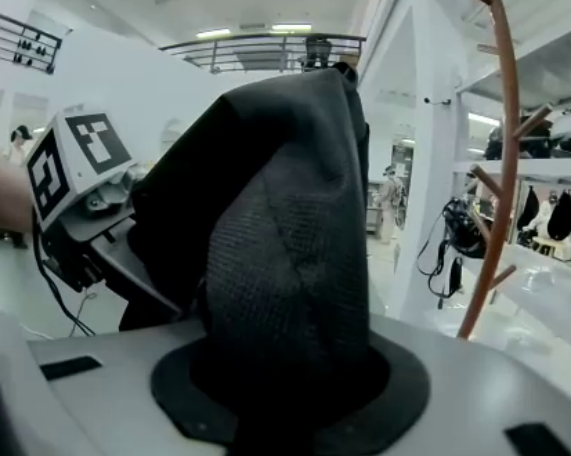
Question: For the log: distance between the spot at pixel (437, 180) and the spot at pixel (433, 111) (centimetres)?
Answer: 39.4 centimetres

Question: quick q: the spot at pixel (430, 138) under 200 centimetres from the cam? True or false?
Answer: true

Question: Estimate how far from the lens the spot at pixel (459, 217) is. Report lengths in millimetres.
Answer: 771 millimetres

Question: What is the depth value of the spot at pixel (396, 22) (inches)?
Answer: 47.6 inches

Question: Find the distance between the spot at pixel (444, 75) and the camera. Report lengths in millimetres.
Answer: 789 millimetres

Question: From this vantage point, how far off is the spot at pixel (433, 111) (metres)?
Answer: 0.877 metres

